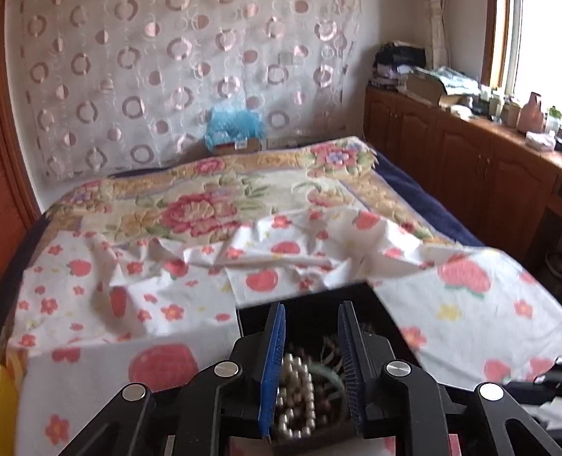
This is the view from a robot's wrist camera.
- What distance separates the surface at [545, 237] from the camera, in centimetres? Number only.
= 104.6
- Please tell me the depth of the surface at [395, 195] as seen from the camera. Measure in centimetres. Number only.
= 107.9
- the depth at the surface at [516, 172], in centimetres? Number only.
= 104.6
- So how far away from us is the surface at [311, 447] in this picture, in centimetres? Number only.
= 19.0
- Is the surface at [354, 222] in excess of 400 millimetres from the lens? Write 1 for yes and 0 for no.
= 1
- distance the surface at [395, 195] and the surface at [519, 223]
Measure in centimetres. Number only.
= 65.7
